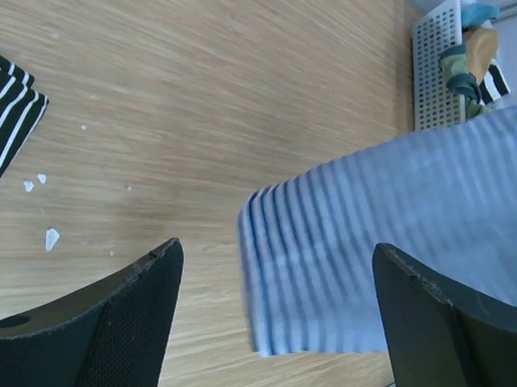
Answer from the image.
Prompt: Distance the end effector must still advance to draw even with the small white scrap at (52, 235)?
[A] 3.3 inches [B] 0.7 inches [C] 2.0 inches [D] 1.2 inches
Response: [A] 3.3 inches

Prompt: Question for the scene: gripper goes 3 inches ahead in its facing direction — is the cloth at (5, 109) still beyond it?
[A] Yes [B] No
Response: [A] Yes

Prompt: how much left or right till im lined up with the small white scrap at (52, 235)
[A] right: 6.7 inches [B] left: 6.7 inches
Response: [B] left: 6.7 inches

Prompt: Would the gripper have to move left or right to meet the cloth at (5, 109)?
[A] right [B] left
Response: [B] left

